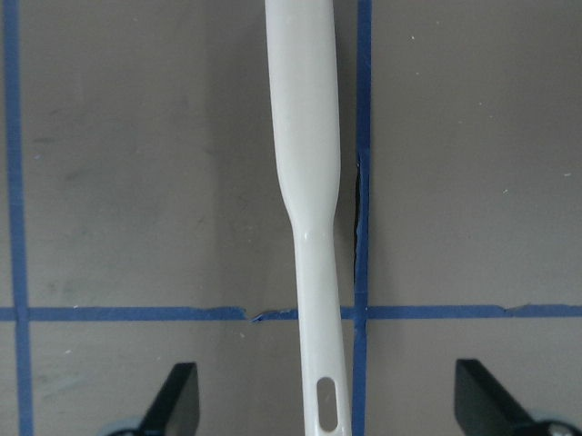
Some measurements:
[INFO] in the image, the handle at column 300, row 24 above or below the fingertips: above
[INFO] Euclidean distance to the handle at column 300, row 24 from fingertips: 20 cm
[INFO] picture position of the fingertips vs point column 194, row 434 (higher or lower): higher
